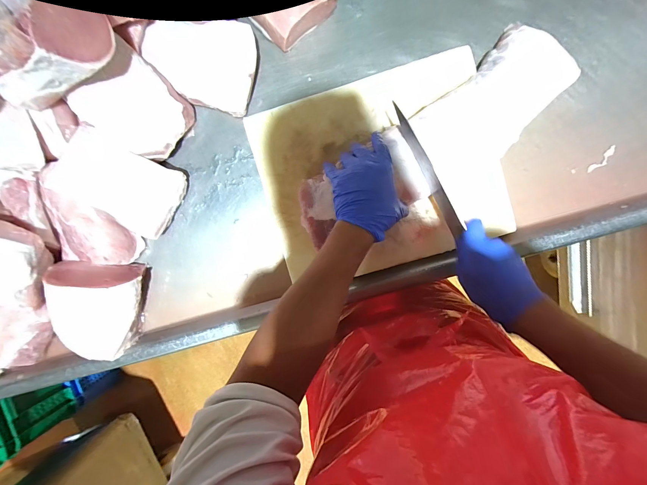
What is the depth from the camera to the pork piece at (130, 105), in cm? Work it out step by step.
Opposite edges: (84, 82), (171, 153)
True size parallel to the image plane ≈ 17.5 cm
Size in pixels = √((171 - 84)² + (153 - 82)²) = 112 px
Focal length ≈ 300 px
Distance = focal length · true size / size in pixels = 300 · 17.5 / 112 = 46.9 cm
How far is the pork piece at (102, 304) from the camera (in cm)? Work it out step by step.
Opposite edges: (43, 292), (146, 292)
True size parallel to the image plane ≈ 16.8 cm
Size in pixels = 146 - 43 = 103 px
Distance = focal length · true size / size in pixels = 300 · 16.8 / 103 = 48.9 cm
